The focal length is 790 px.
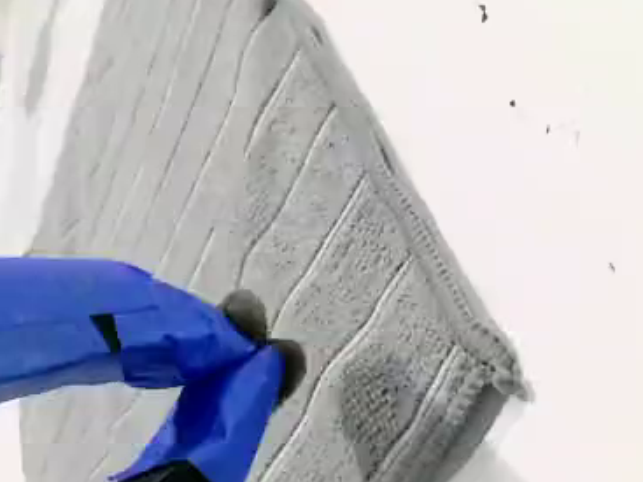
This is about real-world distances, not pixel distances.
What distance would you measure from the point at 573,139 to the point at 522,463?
0.172 feet

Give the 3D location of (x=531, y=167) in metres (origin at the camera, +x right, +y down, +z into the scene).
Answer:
(0.035, -0.012, 0.134)

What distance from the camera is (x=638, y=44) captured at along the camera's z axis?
0.120m

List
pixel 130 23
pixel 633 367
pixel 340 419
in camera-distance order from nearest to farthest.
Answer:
1. pixel 633 367
2. pixel 340 419
3. pixel 130 23

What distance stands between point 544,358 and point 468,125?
0.049m

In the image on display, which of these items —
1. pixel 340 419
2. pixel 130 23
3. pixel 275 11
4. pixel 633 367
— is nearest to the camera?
pixel 633 367

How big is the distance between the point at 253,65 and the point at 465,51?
0.320ft

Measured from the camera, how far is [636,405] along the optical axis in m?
0.109

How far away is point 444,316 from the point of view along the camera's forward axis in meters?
0.144

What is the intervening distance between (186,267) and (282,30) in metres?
0.082

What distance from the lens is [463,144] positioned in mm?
150

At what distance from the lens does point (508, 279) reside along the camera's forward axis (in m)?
0.133

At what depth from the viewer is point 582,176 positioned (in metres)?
0.124

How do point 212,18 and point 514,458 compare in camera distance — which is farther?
point 212,18

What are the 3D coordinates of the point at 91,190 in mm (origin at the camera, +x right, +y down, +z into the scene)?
(-112, -25, 389)

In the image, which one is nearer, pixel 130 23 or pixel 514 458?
pixel 514 458

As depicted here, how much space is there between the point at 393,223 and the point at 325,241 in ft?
0.084

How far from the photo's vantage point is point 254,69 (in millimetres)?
236

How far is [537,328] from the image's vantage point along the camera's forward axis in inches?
4.98

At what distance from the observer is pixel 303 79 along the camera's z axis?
0.209 meters

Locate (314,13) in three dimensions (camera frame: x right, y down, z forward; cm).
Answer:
(-0.2, -6.0, 21.3)

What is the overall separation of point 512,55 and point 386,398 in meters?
0.068

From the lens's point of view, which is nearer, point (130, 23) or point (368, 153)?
point (368, 153)
